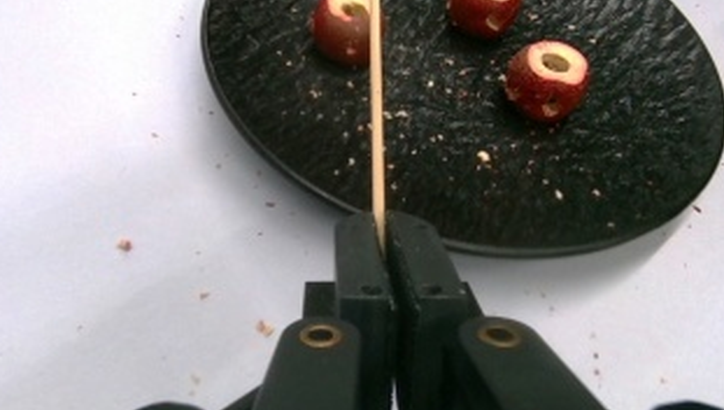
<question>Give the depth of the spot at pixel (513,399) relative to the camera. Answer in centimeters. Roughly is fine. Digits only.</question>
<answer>5</answer>
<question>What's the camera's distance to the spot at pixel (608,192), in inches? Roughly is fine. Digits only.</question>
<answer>7</answer>
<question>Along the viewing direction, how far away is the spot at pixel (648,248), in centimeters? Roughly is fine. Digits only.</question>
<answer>19</answer>
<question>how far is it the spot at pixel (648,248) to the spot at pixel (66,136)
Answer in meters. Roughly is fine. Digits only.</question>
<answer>0.22</answer>
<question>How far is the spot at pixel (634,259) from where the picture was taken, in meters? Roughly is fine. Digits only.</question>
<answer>0.19</answer>
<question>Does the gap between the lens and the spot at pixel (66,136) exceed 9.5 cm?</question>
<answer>Yes.</answer>
